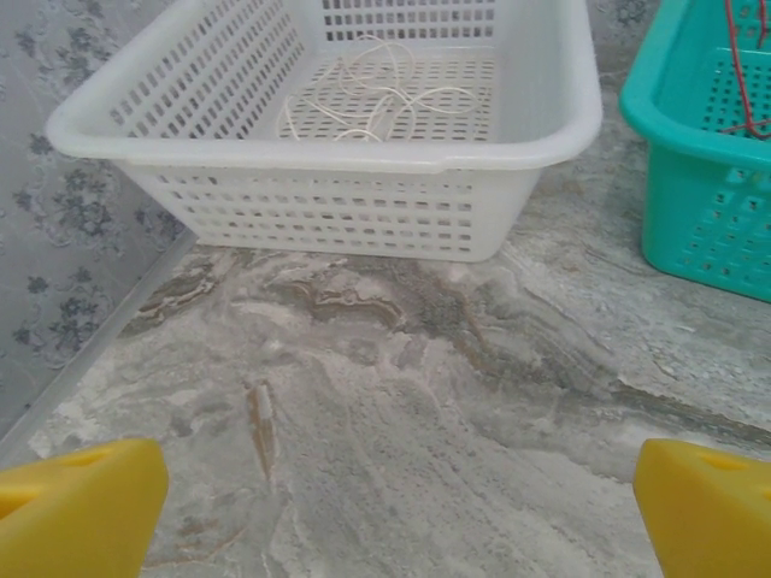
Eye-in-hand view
[request] Ignoring left-right and up-down, how far ahead of the fingers along the approach axis is the white basket located at column 186, row 102?
A: 26.3 centimetres
B: 46.2 centimetres
C: 81.0 centimetres
D: 15.0 centimetres
[reply] A
[request] How far does the teal basket located at column 707, row 204 sit from the gripper fingertips?
A: 166.0 centimetres
B: 39.4 centimetres
C: 80.9 centimetres
D: 19.2 centimetres
[reply] D
[request] The white basket located at column 186, row 102 sideways from the fingers: how far?
A: 14.0 centimetres to the right
B: 14.0 centimetres to the left
[reply] B
